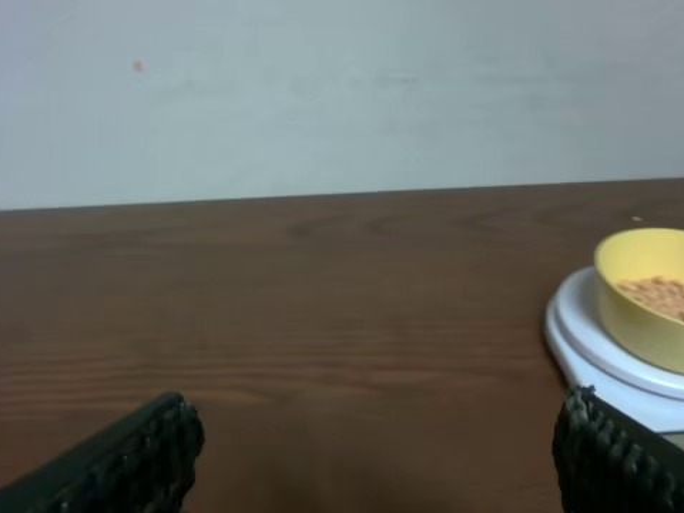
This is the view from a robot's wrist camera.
Need the farther of the scale @ (634, 382) and pixel (201, 297) from the camera.
Pixel (201, 297)
Next, the distance between pixel (248, 29) and the scale @ (634, 382). Roughly is fine.
About 50 cm
camera to pixel (248, 29) distance pls
Roughly is fine.
About 52 cm
How far into the scene is pixel (399, 137), counting from the camera? Roughly is fine.
About 58 cm
